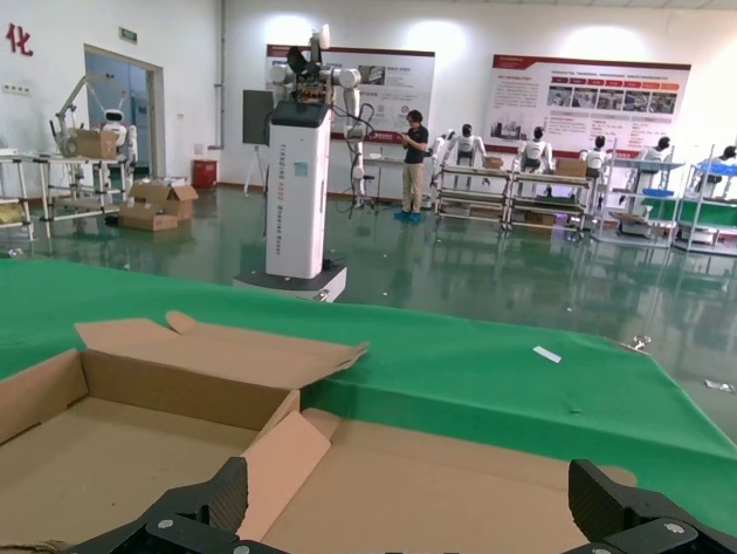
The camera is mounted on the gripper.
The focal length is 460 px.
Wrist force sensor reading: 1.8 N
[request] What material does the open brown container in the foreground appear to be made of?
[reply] It appears to be made of cardboard.
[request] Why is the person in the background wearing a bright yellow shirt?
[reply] The shirt is dark, not yellow.
[request] If I'm looking through this camera, how far away is the spot at pixel (500,176) in metres? Just the number.
[reply] 5.73
[request] What's the camera depth reading for the spot at pixel (662,40) in metres? Just the number.
[reply] 5.61
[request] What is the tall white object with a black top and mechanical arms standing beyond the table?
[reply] A robot on a wheeled-style base
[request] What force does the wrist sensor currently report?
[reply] 1.8 N
